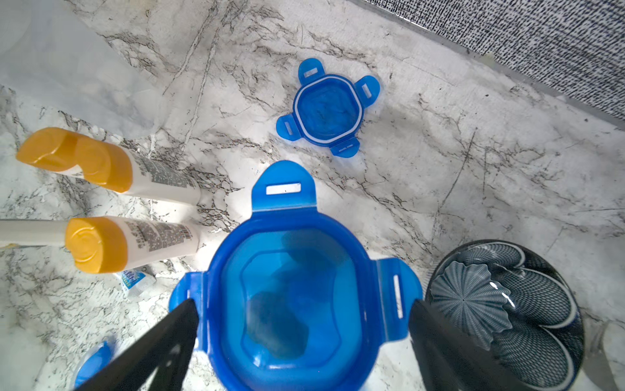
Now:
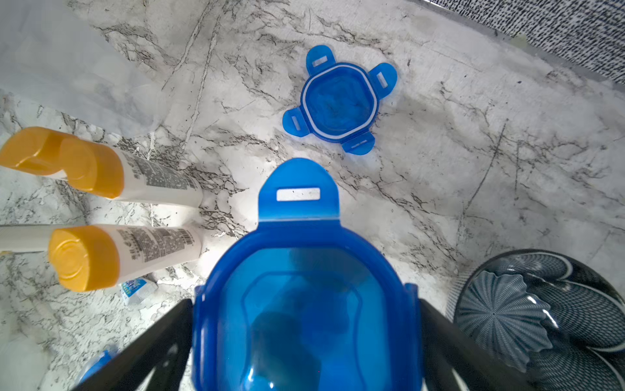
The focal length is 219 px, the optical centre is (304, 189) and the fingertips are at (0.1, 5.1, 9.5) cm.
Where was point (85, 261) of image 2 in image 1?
[99, 246]
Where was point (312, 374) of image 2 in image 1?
[300, 339]
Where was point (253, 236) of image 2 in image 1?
[248, 223]
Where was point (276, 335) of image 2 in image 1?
[270, 305]
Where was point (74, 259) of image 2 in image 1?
[89, 245]
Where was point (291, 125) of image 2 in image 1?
[284, 130]
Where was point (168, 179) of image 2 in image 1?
[170, 177]
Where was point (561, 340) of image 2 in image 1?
[519, 320]
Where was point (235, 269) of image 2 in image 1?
[234, 250]
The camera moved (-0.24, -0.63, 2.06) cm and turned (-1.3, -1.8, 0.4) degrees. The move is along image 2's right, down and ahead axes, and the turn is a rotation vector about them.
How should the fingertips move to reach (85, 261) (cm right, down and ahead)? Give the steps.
Match in image 1: (99, 246)
Lens distortion: small
Without the rotation = (99, 246) rotated by (1.3, 1.8, -0.4) degrees = (113, 241)
Shift in x = 113 − 85 = 28 px
Pixels from centre = 113 − 304 = -191 px
Depth = (focal length × move right − pixels from centre × move ahead) ÷ shift = (219 × (-0.24) − (-191) × 2.06) ÷ 28 = (-52.56 − (-393.46)) ÷ 28 = 340.9 ÷ 28 = 12.2 cm
Right of the camera ≈ -12.2 cm
Down from the camera ≈ 3.7 cm
Offset = (right, down, depth) − fingertips = (-12.2, 3.7, 12.2) − (0.1, 5.1, 9.5) = (-12.3, -1.4, 2.7) cm
If I closed now, would that point be between the fingertips? no
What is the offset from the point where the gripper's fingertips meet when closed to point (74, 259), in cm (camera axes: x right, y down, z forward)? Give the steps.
Match in image 1: (89, 245)
Lens distortion: small
Without the rotation = (89, 245) rotated by (1.3, 1.8, -0.4) degrees = (104, 240)
Shift in x = 104 − 74 = 30 px
Pixels from centre = 104 − 304 = -200 px
Depth = (focal length × move right − pixels from centre × move ahead) ÷ shift = (219 × (-0.24) − (-200) × 2.06) ÷ 30 = (-52.56 − (-412)) ÷ 30 = 359.44 ÷ 30 = 12.0 cm
Right of the camera ≈ -12.7 cm
Down from the camera ≈ 3.6 cm
Offset = (right, down, depth) − fingertips = (-12.7, 3.6, 12.0) − (0.1, 5.1, 9.5) = (-12.8, -1.5, 2.5) cm
If I closed now, would that point be between the fingertips? no
